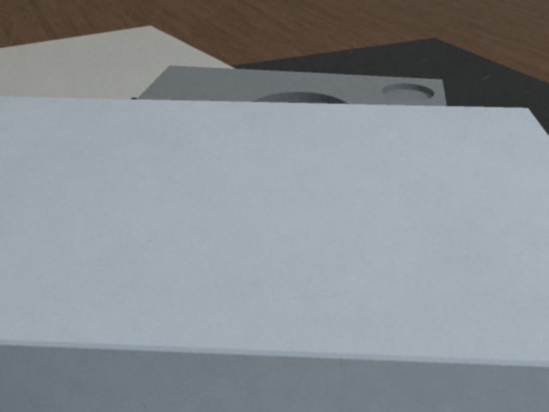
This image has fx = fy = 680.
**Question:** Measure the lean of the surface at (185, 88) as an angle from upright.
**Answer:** 90 degrees

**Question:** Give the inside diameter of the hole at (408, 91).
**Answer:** 1.1 inches

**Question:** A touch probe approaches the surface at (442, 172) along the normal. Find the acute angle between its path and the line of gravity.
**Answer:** 0 degrees

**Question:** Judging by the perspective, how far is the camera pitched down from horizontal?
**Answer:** 29 degrees

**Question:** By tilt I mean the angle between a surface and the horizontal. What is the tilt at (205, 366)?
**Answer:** 90 degrees

